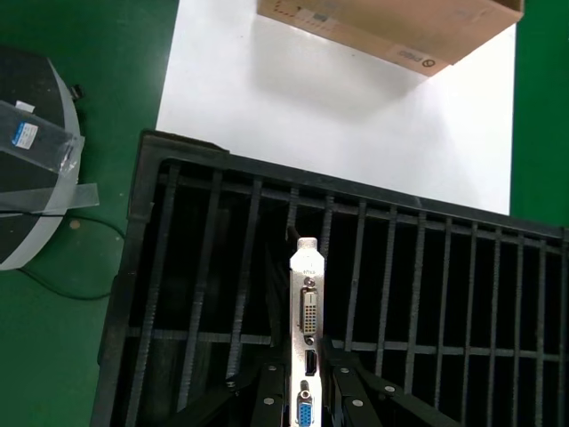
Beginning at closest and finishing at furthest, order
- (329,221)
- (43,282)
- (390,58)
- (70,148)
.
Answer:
(329,221) < (390,58) < (70,148) < (43,282)

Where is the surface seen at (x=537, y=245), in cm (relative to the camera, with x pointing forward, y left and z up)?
(45.2, -32.9, -3.8)

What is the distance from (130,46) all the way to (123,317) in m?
1.11

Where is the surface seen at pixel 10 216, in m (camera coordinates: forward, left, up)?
(0.777, 0.623, -0.002)

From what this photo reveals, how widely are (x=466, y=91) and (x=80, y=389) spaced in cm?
124.6

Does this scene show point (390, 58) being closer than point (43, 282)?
Yes

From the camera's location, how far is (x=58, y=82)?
0.82 meters

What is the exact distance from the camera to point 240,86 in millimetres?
476

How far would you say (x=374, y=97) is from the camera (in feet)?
1.79

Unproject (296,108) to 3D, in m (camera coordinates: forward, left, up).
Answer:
(0.501, -0.015, 0.155)

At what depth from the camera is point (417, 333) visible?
0.41m

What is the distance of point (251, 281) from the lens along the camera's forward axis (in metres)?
0.36

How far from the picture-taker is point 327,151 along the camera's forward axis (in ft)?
1.68

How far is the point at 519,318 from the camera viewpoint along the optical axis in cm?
43.6

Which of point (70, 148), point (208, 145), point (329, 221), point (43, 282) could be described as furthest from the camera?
point (43, 282)

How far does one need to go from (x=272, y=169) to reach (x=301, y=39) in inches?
10.93

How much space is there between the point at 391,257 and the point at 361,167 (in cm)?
18.8

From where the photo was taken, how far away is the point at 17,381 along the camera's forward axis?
0.97m

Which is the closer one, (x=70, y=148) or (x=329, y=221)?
(x=329, y=221)

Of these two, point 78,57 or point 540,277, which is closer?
point 540,277

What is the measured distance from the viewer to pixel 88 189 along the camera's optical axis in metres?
0.83

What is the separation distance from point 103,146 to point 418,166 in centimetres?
94.4

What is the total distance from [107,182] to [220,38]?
77.0 cm
